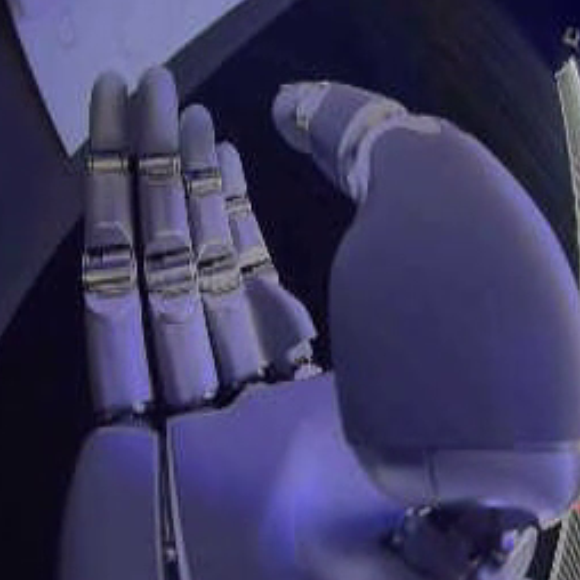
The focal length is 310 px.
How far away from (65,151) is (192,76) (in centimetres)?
16.2

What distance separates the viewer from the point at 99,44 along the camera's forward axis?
0.140m

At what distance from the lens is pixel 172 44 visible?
208mm

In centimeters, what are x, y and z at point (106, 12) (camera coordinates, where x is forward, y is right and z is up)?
(12.6, -10.9, 11.6)

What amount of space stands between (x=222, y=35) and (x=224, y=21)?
16 millimetres

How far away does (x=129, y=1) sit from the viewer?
0.443 feet

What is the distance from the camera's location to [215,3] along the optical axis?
8.63 inches

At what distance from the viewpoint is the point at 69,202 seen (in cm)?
22.7

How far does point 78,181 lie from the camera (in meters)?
0.222

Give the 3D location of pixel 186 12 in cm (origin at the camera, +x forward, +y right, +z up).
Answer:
(19.3, -8.8, 16.8)

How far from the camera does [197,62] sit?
0.927 ft

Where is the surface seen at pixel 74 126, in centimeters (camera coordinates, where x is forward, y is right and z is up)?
(16.6, -14.7, 7.7)

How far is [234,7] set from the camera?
268 mm

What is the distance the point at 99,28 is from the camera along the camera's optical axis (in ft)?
0.429
